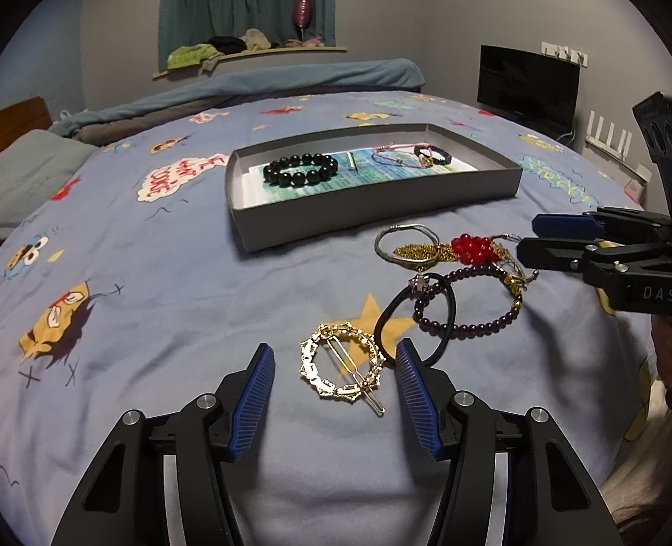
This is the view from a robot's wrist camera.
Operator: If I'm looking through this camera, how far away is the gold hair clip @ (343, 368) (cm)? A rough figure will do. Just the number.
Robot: 12
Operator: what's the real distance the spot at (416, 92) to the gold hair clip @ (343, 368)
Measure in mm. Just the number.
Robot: 1443
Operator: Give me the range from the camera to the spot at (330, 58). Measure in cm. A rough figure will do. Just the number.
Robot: 182
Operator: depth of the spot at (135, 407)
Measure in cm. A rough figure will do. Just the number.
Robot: 10
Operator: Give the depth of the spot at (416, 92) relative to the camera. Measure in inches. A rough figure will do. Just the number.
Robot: 44
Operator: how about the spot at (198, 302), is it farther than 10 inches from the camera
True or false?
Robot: False
